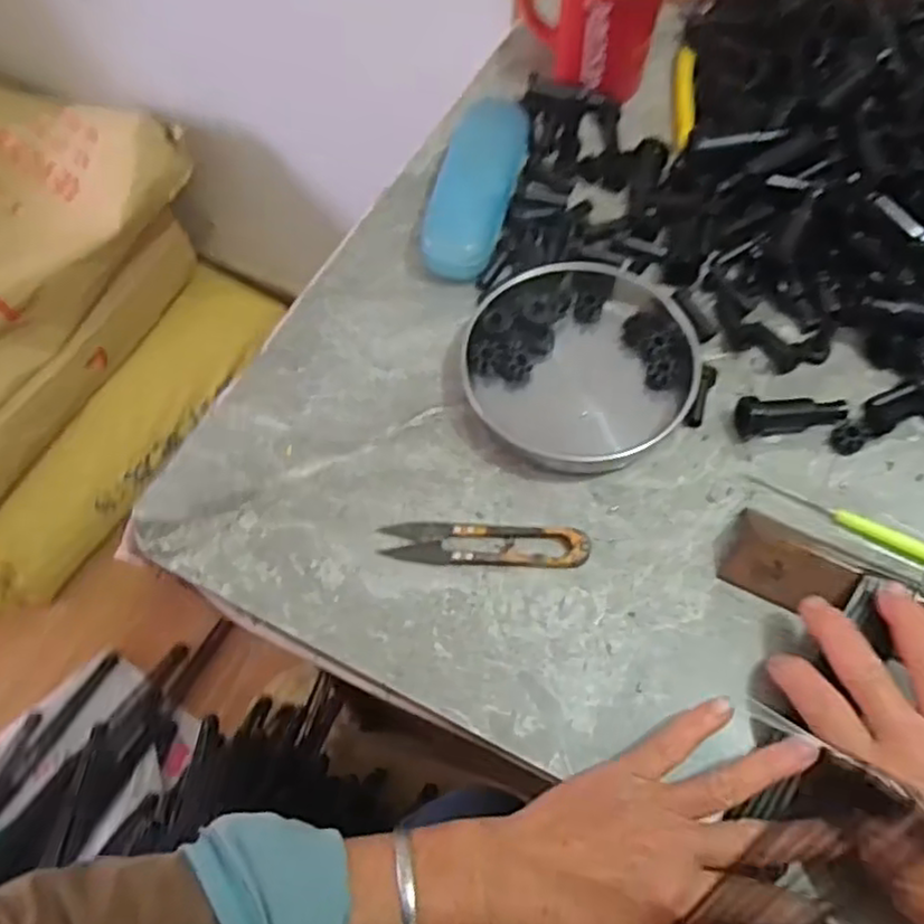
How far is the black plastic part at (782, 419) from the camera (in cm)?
46.5
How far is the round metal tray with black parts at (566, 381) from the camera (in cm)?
47.5
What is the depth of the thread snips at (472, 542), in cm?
43.5
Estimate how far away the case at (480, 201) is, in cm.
53.0
